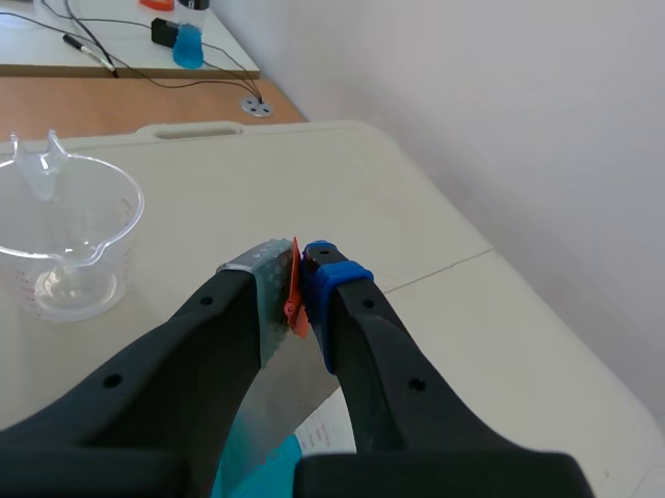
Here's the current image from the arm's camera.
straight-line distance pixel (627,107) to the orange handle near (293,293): 53.2 cm
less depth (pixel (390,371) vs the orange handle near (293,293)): Pixel (390,371)
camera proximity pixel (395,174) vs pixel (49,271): Pixel (49,271)
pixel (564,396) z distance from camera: 38.2 cm
